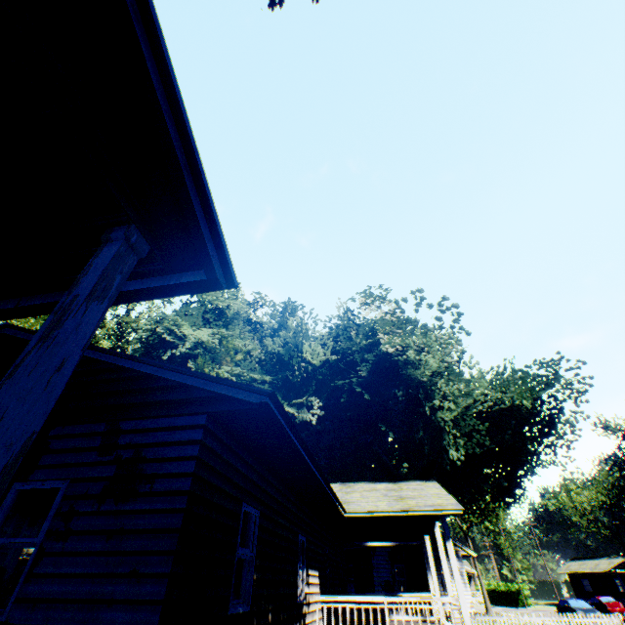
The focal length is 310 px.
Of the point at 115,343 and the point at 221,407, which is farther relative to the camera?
the point at 115,343

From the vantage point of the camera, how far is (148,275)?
293 cm

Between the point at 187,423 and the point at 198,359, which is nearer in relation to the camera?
the point at 187,423

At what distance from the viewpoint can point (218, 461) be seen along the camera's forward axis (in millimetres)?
5422

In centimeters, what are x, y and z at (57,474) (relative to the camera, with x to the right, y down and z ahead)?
(-412, 261, 505)

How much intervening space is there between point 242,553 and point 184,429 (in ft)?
9.32

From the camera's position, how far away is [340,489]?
16062 millimetres

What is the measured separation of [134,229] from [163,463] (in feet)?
12.8

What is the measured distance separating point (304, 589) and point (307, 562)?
0.76 meters

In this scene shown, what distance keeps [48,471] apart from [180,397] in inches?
90.0

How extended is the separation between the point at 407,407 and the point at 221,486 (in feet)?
50.0

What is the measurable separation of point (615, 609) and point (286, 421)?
2139 inches

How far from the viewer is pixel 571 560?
192ft

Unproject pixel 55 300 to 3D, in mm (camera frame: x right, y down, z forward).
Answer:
(-2475, -117, 3006)

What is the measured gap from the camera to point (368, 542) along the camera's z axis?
66.2 ft

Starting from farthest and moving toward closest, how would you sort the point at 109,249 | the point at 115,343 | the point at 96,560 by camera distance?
the point at 115,343
the point at 96,560
the point at 109,249

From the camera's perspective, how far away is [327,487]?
349 inches

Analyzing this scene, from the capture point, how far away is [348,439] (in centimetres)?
2161

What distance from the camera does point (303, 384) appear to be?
22.3 m

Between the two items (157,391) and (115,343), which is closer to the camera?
(157,391)

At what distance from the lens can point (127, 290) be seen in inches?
114

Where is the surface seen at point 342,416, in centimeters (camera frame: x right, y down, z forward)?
(236, 825, 2478)

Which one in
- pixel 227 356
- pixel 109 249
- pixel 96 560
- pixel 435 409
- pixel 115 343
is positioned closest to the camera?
pixel 109 249
